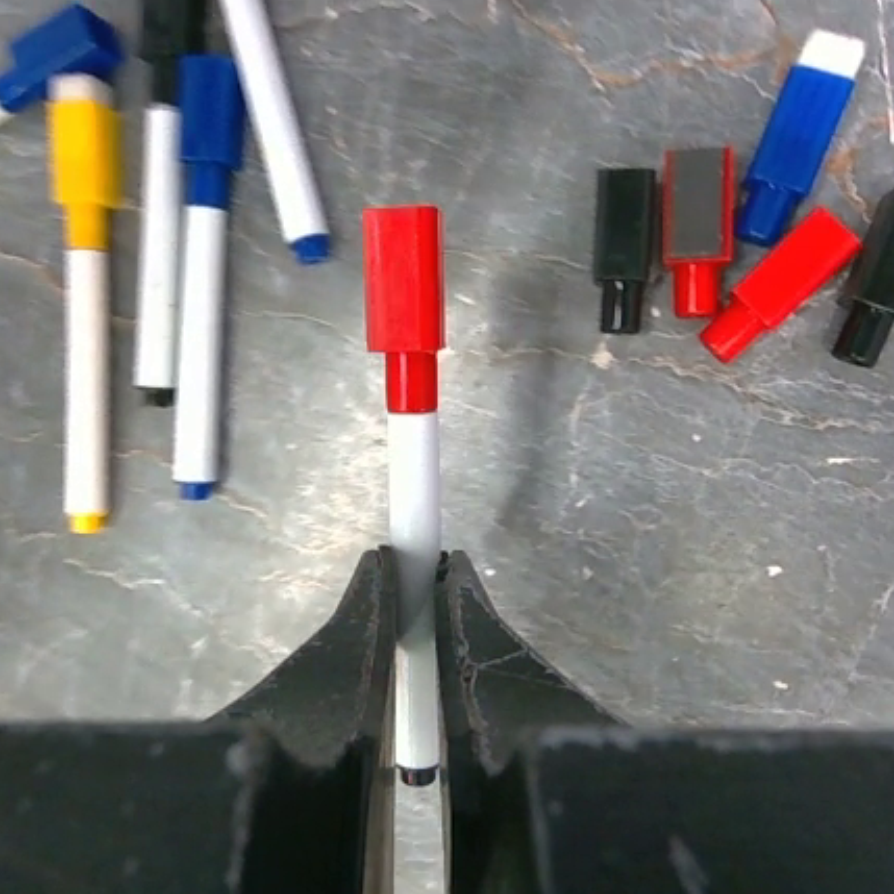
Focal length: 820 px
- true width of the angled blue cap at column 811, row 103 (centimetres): 1.3
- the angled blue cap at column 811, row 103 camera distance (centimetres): 15.7
